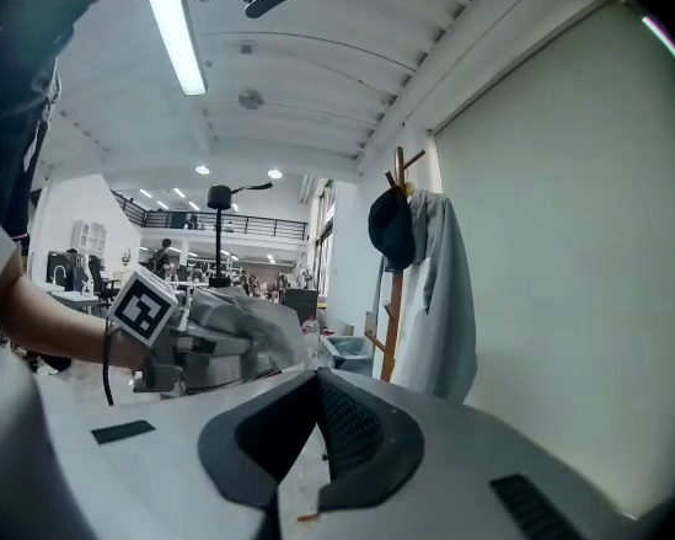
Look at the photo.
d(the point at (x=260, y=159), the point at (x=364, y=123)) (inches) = 50.6
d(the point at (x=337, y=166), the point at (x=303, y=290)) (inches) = 67.6
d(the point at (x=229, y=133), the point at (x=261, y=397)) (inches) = 105.9
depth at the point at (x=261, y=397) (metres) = 0.068
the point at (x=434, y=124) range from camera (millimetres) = 1287
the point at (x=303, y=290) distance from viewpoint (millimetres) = 2463
